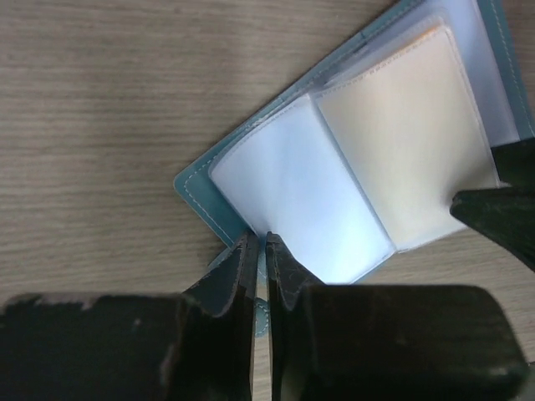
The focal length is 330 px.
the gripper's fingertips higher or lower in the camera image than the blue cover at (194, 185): Lower.
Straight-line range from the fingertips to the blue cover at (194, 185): 4 cm.
